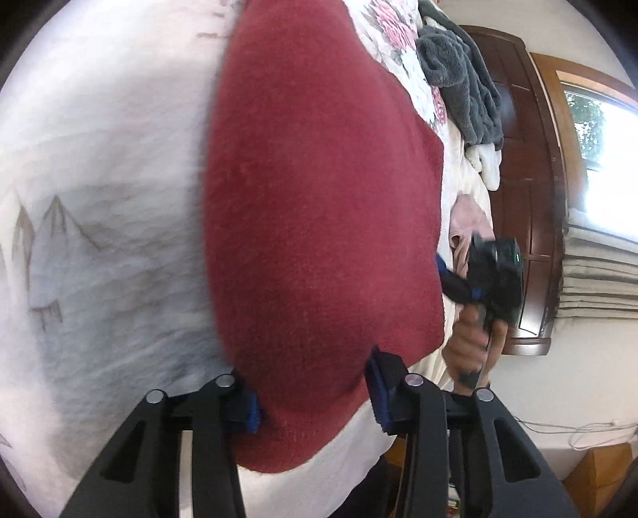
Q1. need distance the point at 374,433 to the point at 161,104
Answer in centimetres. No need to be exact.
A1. 39 cm

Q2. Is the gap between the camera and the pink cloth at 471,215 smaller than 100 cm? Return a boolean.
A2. true

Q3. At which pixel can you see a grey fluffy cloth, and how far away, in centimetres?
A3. 463,84, 38 cm

